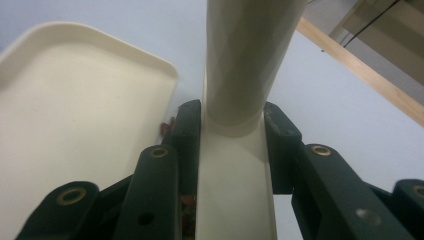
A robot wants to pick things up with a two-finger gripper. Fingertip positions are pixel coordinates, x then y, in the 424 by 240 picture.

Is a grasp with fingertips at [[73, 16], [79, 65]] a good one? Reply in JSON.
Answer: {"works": true}

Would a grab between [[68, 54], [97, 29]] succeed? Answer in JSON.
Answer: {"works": true}

